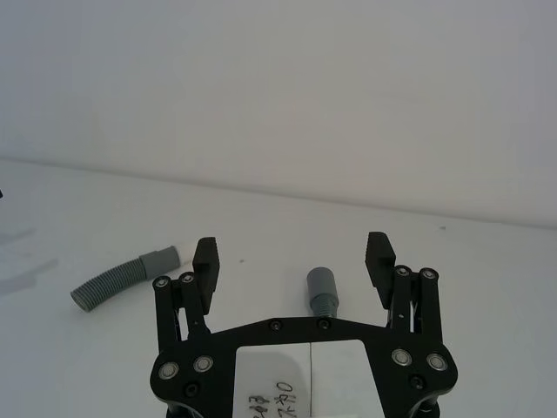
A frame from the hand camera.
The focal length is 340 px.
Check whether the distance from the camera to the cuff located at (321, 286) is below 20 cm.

No

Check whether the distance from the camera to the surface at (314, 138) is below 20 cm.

No

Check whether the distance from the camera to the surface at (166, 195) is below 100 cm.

Yes

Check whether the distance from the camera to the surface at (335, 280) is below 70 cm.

Yes

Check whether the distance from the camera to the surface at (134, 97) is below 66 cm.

Yes

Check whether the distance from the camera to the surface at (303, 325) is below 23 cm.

Yes

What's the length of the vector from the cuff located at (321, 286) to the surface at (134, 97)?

Approx. 34.2 cm

